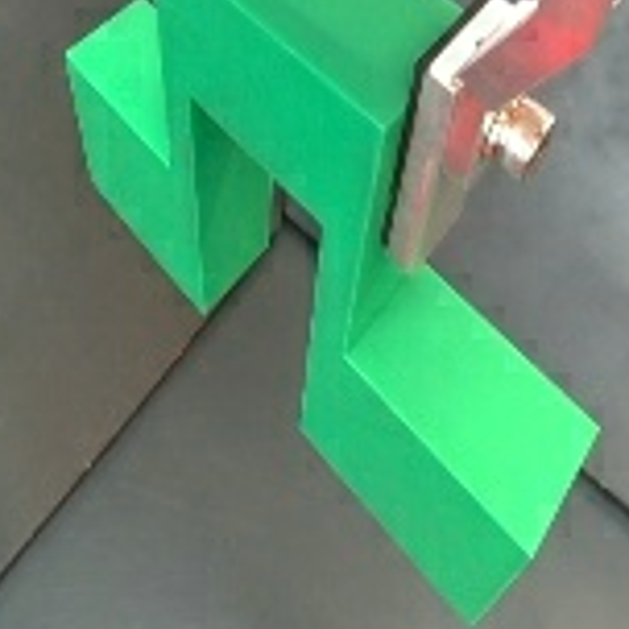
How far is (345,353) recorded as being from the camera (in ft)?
0.54

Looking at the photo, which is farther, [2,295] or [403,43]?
[2,295]

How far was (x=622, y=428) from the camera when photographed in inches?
15.17

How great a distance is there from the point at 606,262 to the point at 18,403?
1.097ft

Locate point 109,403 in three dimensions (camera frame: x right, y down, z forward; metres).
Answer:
(-0.121, 0.040, 0.379)

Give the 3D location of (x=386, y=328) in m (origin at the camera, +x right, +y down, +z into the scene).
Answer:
(0.018, 0.003, 0.170)

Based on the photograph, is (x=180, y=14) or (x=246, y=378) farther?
(x=246, y=378)

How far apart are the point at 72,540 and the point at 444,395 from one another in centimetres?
27.3

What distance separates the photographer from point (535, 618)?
1.199ft

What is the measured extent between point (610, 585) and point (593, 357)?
0.09m

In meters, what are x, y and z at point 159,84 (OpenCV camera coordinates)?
(-0.049, -0.055, 0.200)

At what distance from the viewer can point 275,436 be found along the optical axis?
0.40 metres

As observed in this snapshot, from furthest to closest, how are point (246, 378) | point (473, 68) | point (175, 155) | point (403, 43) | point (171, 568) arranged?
1. point (246, 378)
2. point (171, 568)
3. point (175, 155)
4. point (403, 43)
5. point (473, 68)

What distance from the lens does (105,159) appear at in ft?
0.71

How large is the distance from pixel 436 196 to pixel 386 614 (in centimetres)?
27.2

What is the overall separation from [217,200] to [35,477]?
0.23 metres

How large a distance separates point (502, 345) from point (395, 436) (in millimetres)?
33

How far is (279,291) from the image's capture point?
1.454 ft

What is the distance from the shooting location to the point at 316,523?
0.38 m

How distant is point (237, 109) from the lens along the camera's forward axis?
0.15m

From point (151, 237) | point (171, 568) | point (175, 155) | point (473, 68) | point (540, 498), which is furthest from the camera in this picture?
point (171, 568)

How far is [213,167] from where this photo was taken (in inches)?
7.17

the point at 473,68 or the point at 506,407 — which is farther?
the point at 506,407
